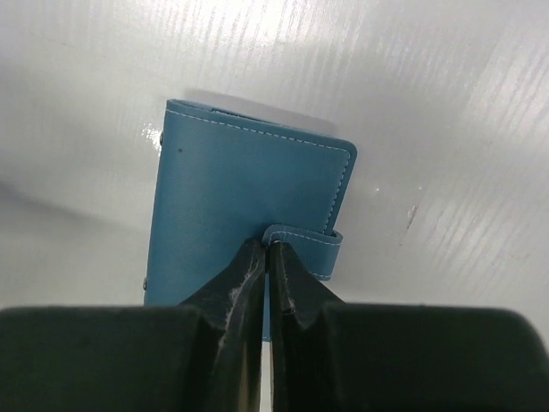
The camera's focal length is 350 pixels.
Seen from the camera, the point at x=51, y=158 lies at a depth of 0.15m.
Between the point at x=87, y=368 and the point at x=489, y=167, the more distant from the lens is the point at x=489, y=167.
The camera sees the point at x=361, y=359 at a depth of 0.03m.
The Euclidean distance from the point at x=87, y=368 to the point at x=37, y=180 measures 0.16m.
